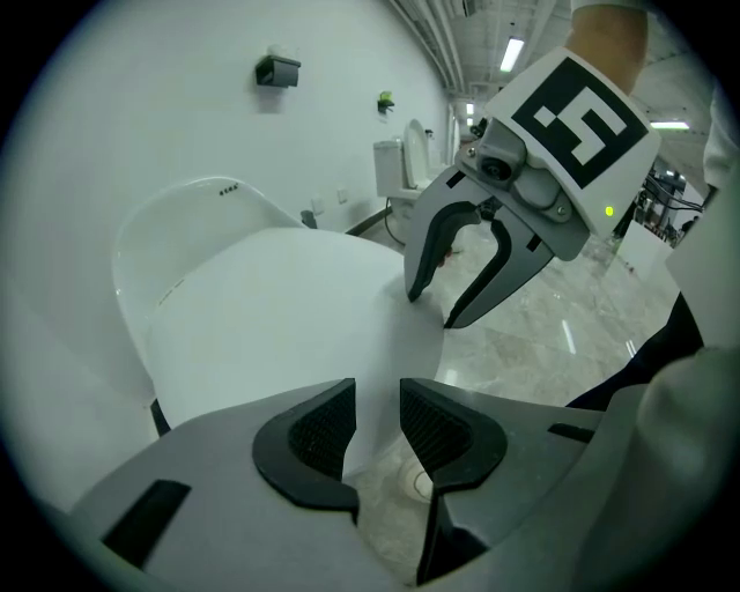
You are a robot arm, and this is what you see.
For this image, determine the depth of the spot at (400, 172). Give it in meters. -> 0.891 meters
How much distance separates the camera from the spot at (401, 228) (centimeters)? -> 120.3 centimeters
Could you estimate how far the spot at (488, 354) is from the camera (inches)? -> 22.3 inches
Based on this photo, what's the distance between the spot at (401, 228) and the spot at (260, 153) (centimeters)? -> 95.4 centimeters
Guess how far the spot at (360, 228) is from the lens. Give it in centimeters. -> 140.8 centimeters
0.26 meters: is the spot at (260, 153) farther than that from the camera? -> Yes
